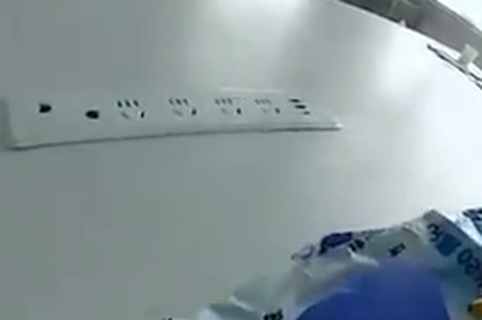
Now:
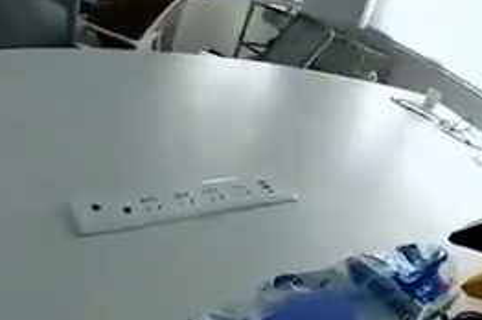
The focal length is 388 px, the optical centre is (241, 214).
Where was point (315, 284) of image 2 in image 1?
[383, 251]
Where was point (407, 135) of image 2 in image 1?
[450, 84]
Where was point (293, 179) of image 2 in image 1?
[333, 104]
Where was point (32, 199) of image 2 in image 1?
out of view
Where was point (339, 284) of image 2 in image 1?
[418, 252]
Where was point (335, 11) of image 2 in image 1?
out of view
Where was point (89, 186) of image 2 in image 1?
[45, 81]
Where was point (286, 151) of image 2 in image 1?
[323, 71]
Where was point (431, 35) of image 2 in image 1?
out of view
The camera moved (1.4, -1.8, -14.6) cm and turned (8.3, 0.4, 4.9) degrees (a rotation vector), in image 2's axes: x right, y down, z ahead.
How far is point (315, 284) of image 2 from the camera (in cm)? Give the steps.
Match in image 1: (383, 251)
Lens distortion: too large to triangulate
Estimated depth ≈ 37.1 cm
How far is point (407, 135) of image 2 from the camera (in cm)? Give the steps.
Match in image 1: (450, 84)
Lens distortion: too large to triangulate
Estimated depth ≈ 100.5 cm
